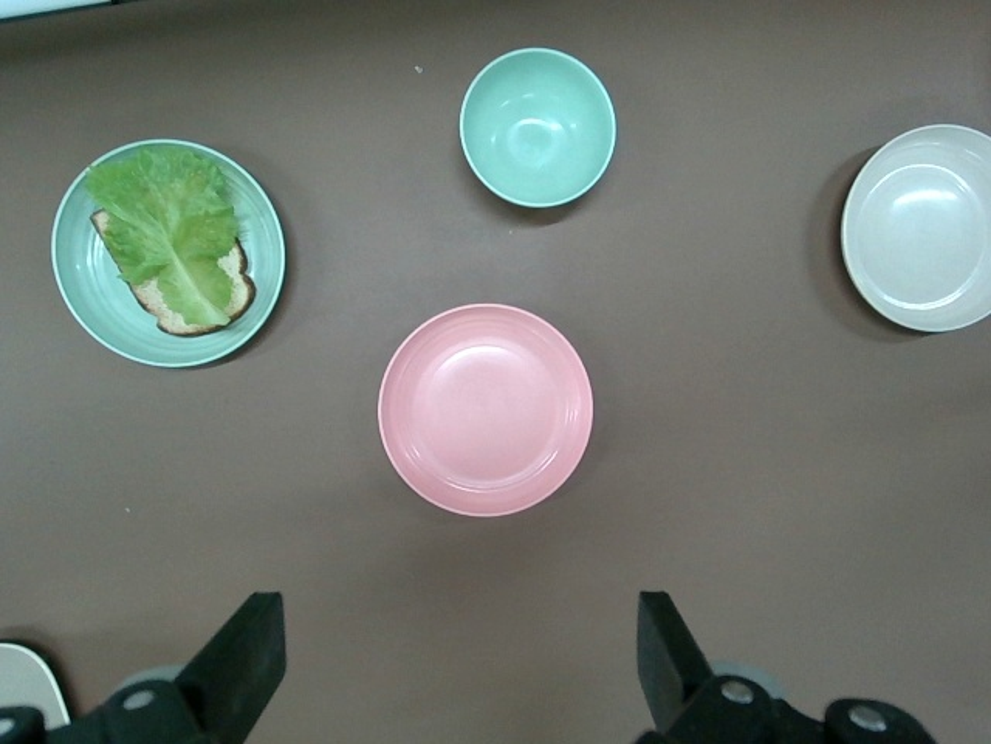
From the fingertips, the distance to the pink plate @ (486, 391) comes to 407 mm.
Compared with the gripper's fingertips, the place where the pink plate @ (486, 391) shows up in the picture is higher.
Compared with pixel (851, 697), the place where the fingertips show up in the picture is higher.
